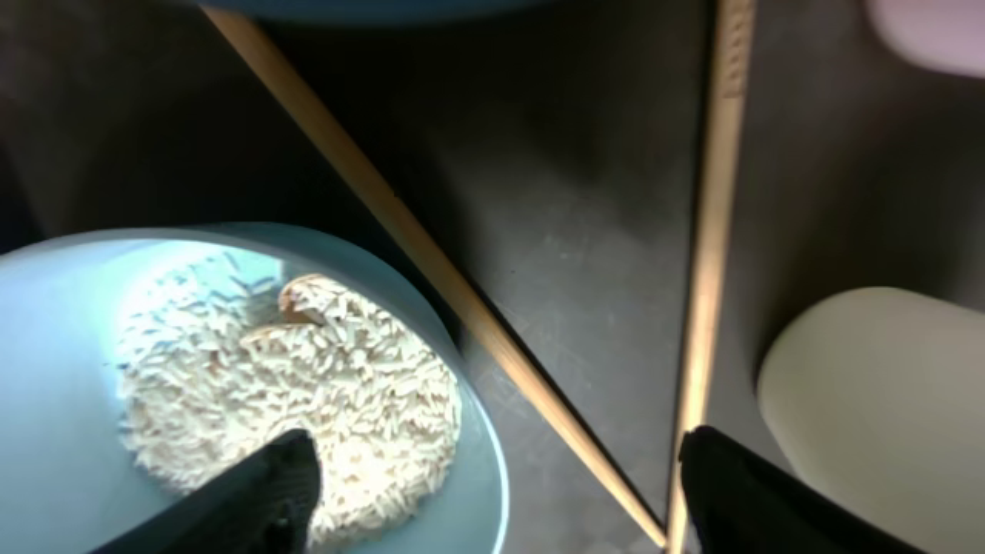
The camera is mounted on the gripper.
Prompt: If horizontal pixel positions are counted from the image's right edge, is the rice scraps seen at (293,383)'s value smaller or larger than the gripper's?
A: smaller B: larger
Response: B

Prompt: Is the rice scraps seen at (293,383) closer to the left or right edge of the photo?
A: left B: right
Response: A

